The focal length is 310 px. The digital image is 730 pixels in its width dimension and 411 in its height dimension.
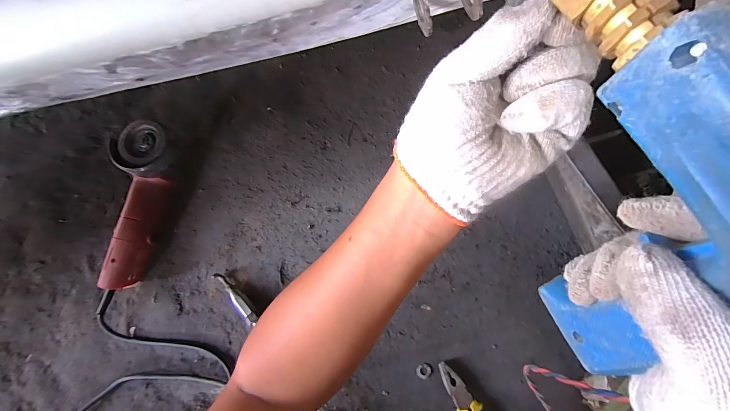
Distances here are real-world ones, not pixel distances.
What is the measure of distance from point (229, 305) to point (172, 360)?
5.03 inches

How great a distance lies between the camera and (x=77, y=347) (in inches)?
21.69

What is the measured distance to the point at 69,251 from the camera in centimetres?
60.6

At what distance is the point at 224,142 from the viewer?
1.999ft

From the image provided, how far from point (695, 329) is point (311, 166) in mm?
555

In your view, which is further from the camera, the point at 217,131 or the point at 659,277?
the point at 217,131

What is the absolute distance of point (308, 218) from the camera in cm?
57.8

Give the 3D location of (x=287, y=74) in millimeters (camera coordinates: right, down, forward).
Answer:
(-162, -273, 649)

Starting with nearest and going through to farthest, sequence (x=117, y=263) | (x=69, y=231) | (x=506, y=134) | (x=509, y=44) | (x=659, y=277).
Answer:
(x=659, y=277) → (x=509, y=44) → (x=506, y=134) → (x=117, y=263) → (x=69, y=231)

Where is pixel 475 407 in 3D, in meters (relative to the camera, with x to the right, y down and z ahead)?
(0.171, 0.311, 0.482)

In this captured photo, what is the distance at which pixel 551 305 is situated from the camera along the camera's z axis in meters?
0.205

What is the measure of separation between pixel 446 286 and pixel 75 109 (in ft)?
2.609

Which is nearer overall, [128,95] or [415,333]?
[415,333]

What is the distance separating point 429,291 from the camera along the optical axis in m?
0.547

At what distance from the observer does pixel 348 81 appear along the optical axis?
0.641 m

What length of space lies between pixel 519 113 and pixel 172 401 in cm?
66.6

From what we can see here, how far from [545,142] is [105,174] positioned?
28.51 inches

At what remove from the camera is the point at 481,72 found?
0.533ft

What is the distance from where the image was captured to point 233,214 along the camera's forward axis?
58.2 centimetres

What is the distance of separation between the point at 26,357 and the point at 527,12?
0.883 meters

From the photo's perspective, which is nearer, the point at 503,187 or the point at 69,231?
the point at 503,187

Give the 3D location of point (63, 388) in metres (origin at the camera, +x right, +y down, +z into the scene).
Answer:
(-0.525, 0.319, 0.544)

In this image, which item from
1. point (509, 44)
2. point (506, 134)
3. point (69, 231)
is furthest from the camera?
point (69, 231)
